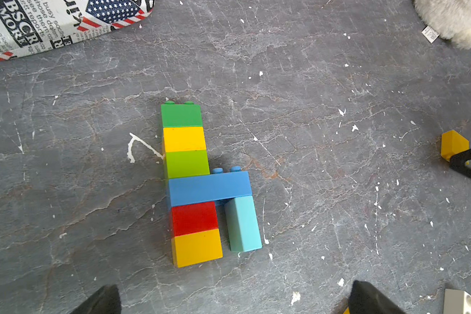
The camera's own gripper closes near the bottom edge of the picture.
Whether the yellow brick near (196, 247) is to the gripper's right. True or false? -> False
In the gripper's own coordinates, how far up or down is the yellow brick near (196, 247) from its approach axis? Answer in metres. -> Move 0.036 metres down.
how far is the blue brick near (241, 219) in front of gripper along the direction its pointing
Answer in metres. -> 0.084 metres ahead.
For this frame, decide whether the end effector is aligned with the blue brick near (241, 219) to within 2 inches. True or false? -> True
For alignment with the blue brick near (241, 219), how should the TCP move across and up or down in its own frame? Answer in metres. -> It's 0.005 metres right and 0.030 metres down.
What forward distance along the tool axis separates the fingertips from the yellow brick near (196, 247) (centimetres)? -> 6.2 centimetres forward.
